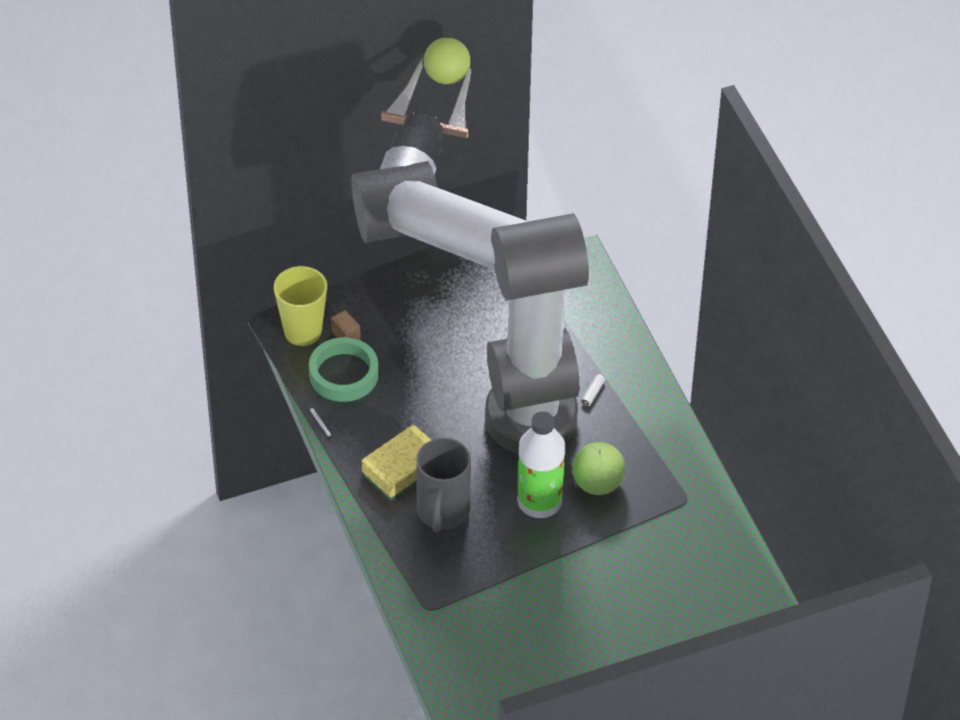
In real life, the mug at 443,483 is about 0.13 m long.
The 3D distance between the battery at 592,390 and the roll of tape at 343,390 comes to 0.35 m.
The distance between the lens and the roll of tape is 4.31 m.
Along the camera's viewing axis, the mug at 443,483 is 4.11 m out.
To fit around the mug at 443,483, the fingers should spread 0.07 m.
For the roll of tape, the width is 0.10 m.
